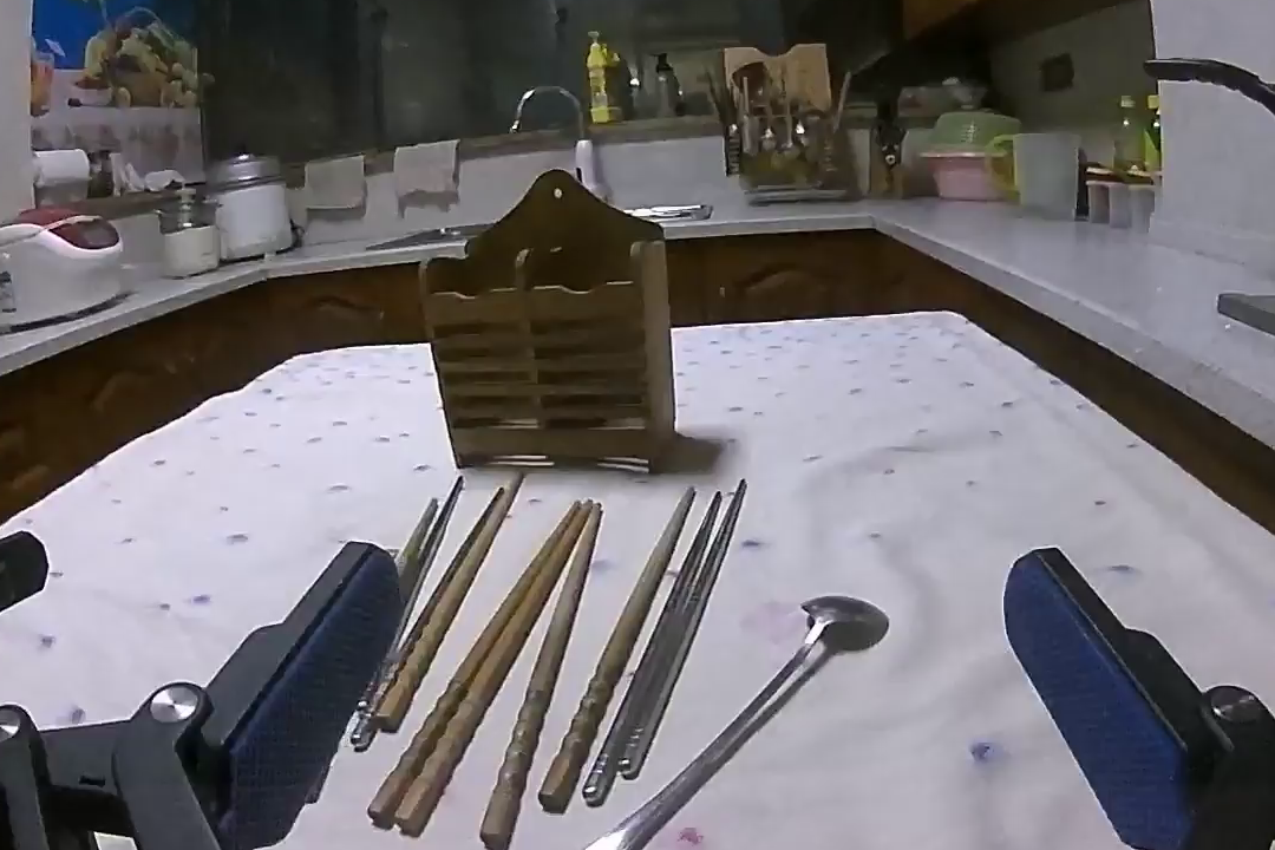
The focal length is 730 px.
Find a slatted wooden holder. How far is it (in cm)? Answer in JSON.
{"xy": [548, 331], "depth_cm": 43.0}
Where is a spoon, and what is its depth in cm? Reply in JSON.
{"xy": [843, 623], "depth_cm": 28.3}
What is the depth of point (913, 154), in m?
1.837
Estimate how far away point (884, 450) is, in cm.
46.0
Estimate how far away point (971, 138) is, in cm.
174.7
